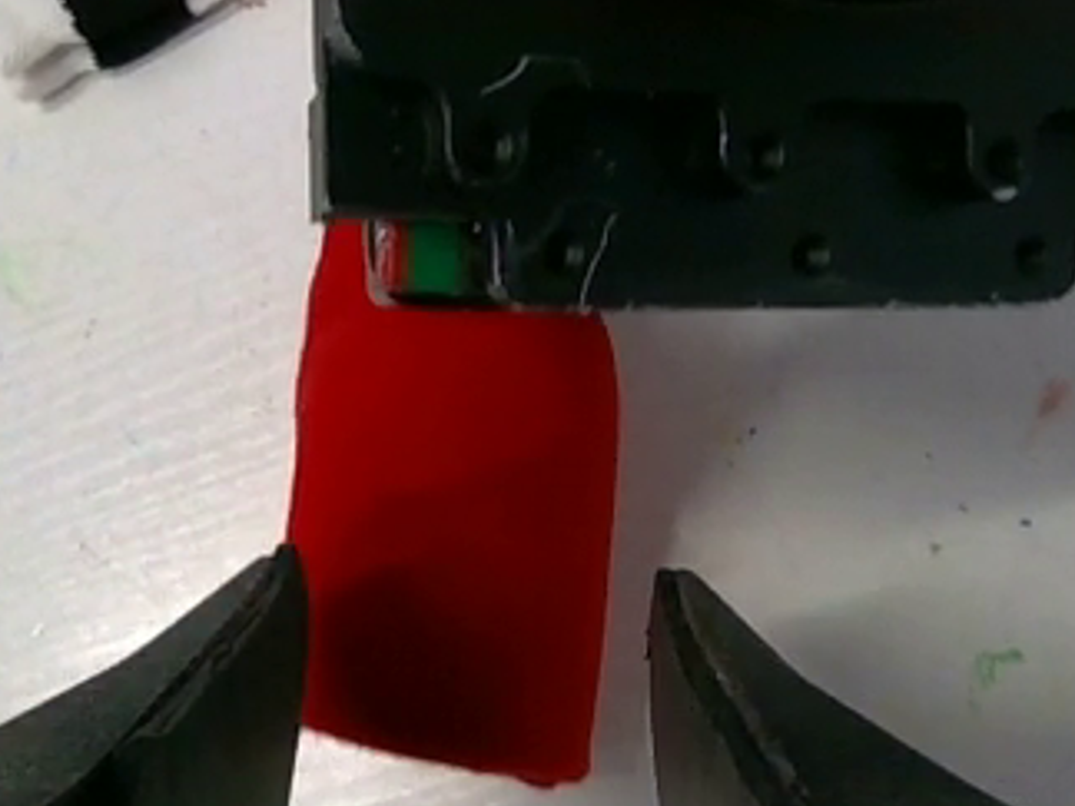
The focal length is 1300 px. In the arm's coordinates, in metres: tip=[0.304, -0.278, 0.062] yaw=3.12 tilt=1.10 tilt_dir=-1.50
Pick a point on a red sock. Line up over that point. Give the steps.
Red sock: pixel (502, 515)
Going straight down, the gripper lands at: (477, 593)
Gap right in the image ≈ 0.004 m
Gap up in the image ≈ 0.007 m
Image right, in the arm's axes = (cos(yaw), sin(yaw)) = (cos(3.12), sin(3.12)) = (-1.000, 0.022)
Image up, in the arm's axes = (-sin(yaw), cos(yaw)) = (-0.022, -1.000)
Move = gap right * image right + gap up * image up = 0.004 * (-1.000, 0.022) + 0.007 * (-0.022, -1.000) = (-0.004, -0.007) m
Target = tip + move = (0.304, -0.278) + (-0.004, -0.007) = (0.300, -0.285) m
Distance to move = sqrt((-0.004)^2 + (-0.007)^2) = 0.008 m
Lined up before the move (within 0.02 m)? 0.008 < 0.02, so yes
